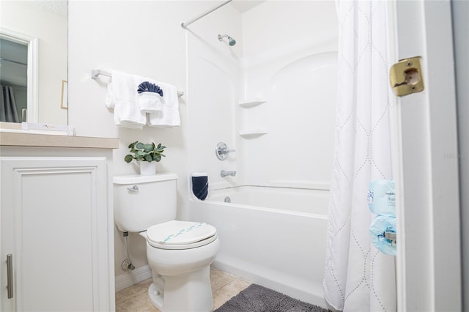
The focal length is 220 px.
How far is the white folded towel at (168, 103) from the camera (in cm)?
160.3
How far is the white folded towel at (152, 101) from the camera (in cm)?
144.2
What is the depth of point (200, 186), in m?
1.848
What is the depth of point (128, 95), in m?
1.380
